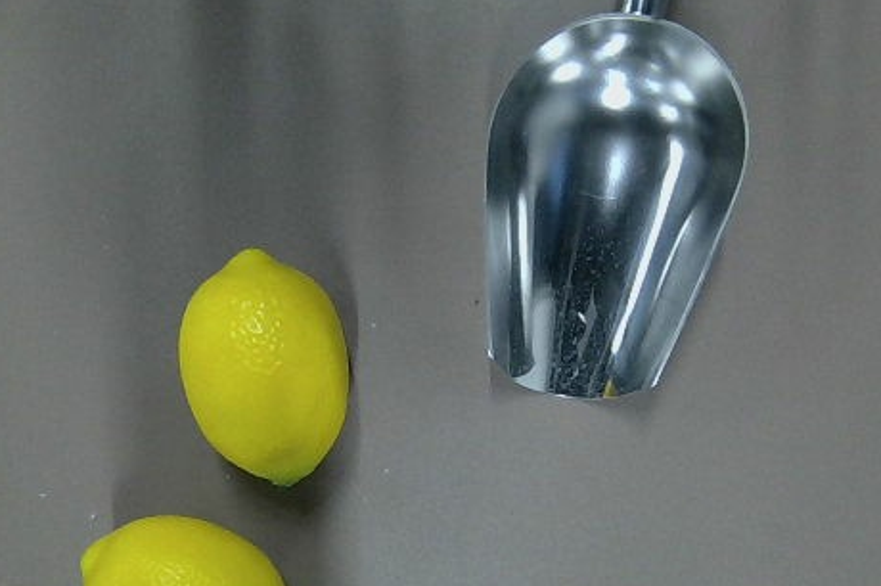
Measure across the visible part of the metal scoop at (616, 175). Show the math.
Physical size ≈ 14.6 cm
Edge pixels: (616, 14), (616, 393)
Size in the image = 393 - 14 = 379 px
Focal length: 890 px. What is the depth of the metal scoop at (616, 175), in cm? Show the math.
Distance = focal length * physical size / size in the image = 890 * 14.6 / 379 = 34.3 cm
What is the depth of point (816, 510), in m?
0.39
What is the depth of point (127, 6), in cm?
37.7
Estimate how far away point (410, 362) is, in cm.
39.0
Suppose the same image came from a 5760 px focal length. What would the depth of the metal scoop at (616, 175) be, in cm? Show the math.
Distance = focal length * physical size / size in the image = 5760 * 14.6 / 379 = 221.9 cm
